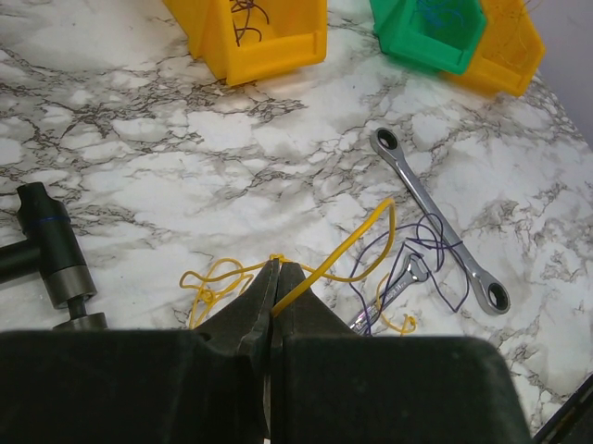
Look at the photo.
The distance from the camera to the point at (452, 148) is 45.5 centimeters.
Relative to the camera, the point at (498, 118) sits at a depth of 53.5 centimeters.
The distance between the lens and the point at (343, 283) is 31.0 centimeters.
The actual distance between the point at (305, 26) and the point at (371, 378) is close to 38.8 centimeters.
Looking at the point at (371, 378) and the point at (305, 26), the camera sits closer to the point at (371, 378).
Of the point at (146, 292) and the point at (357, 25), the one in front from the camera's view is the point at (146, 292).
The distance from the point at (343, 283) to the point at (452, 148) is 25.9 centimeters.
